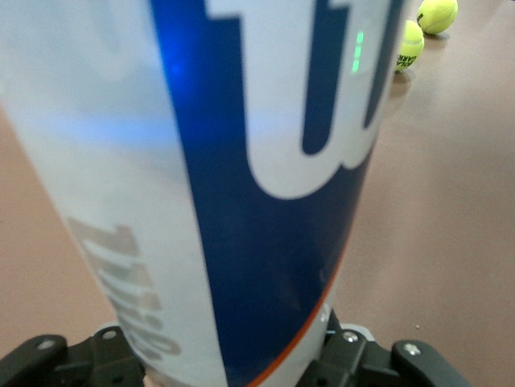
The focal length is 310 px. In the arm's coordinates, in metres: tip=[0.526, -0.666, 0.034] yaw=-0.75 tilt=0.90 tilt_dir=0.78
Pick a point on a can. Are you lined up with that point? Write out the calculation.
Can: pixel (241, 161)
Going straight down, the gripper lands at: (240, 341)
Gap right in the picture ≈ 0.003 m
Gap up in the picture ≈ -0.026 m (as if seen from straight overhead; perspective puts the point's pixel above the landing spot)
Picture right, in the arm's axes = (cos(yaw), sin(yaw)) = (cos(-0.75), sin(-0.75)) = (0.732, -0.682)
Picture up, in the arm's axes = (-sin(yaw), cos(yaw)) = (0.682, 0.732)
Move = gap right × picture right + gap up × picture up = 0.003 × (0.732, -0.682) + (-0.026) × (0.682, 0.732) = (-0.016, -0.021) m
Goal = tip + move = (0.526, -0.666) + (-0.016, -0.021) = (0.510, -0.687) m
Length of the move = √((-0.016)² + (-0.021)²) = 0.026 m
Lined up (within 0.02 m)? 0.026 ≥ 0.02, so no
